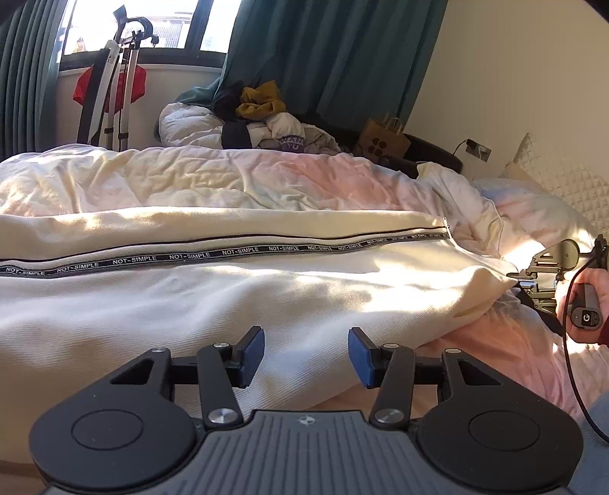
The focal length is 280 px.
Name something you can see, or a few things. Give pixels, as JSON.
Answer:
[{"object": "cream white garment", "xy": [228, 297]}]

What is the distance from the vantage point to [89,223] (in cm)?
21.5

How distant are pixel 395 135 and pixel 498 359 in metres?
1.619

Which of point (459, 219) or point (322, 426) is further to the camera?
point (459, 219)

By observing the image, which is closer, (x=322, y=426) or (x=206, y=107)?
(x=322, y=426)

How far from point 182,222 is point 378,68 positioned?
193.0cm

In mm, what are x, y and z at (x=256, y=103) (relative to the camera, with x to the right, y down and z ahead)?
(-235, -717, 1108)

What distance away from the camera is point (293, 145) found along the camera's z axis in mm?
1104

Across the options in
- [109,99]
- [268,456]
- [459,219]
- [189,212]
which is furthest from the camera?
[109,99]

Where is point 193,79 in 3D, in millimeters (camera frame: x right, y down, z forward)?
(-629, -1003, 1208)

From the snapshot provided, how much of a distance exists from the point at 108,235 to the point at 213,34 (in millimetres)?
1673

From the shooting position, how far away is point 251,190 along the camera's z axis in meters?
0.458

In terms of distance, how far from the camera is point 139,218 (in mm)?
237

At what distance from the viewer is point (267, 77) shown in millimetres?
1293

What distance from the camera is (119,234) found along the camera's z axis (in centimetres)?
22.0

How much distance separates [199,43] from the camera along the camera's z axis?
1.166 meters

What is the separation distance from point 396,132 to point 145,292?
5.792ft

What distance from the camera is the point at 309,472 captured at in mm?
44
